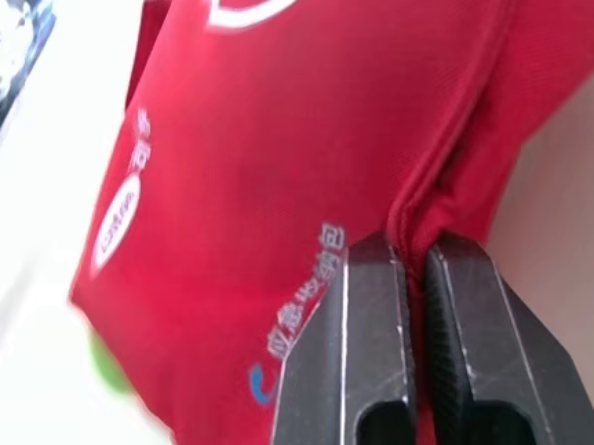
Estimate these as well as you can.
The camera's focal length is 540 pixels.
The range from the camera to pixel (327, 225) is 10.5 centimeters.
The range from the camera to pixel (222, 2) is 14.7 centimeters.
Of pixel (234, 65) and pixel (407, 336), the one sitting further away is pixel (234, 65).
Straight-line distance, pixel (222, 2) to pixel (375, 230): 8.9 centimeters.
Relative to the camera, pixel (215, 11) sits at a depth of 15.0 centimeters.
